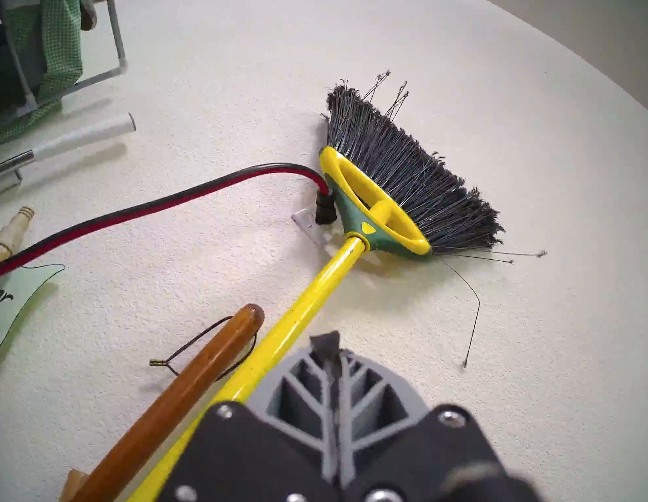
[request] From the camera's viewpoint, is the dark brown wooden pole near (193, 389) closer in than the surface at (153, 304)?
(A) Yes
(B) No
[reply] A
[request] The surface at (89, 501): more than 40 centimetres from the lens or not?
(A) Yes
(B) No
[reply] B
